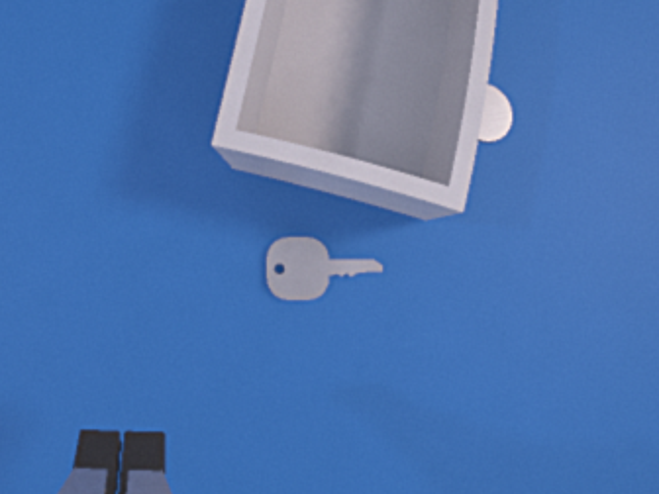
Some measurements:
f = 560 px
**Question:** Camera-to-coin near [495, 116] range? (Unit: m)
**Answer:** Approx. 0.205 m.

**Question:** Would you say the key near [306, 267] sits under 0.3 m away from the camera? Reply YES or NO.
**Answer:** YES.

**Question:** Say the depth of the surface at [557, 116]. (Unit: m)
**Answer:** Approx. 0.208 m.

**Question:** How far back from the lens is the tray near [369, 26]? (Unit: m)
**Answer:** Approx. 0.202 m.

**Question:** From this vantage point, how far off is the surface at [177, 263]? (Unit: m)
**Answer:** Approx. 0.201 m.

